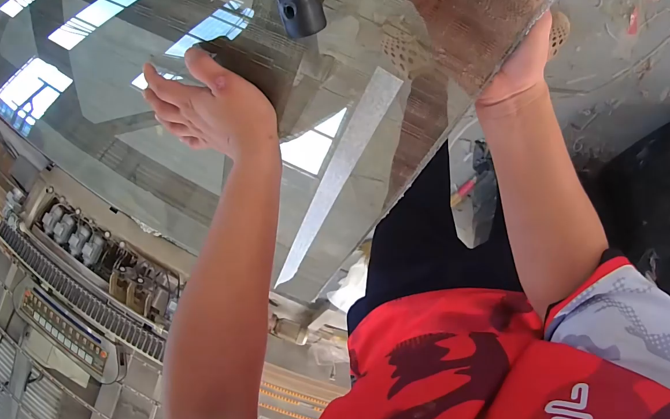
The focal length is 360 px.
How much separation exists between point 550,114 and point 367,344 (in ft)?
1.320

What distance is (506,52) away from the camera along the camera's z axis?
21.1cm

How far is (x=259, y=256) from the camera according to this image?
28.9 centimetres

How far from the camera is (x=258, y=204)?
297 millimetres

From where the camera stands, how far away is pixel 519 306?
0.410m

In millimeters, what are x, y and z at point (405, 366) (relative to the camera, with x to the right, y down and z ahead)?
(61, 153, 315)

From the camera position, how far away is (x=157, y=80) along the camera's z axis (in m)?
0.317

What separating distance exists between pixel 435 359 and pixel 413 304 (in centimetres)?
18.0

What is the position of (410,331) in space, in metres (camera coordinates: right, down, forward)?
(0.095, 0.166, 0.450)

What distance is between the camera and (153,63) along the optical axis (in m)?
0.320

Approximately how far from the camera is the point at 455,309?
436 millimetres

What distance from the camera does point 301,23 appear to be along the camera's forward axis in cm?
21.1

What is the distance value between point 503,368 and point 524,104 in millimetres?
223

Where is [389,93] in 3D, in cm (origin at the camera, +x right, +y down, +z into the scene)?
(4.2, -9.2, 27.0)

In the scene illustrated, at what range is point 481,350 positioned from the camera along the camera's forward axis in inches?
11.67

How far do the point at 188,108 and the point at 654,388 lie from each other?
16.90 inches

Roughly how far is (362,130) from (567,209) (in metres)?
0.192

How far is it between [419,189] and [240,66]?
0.418 metres
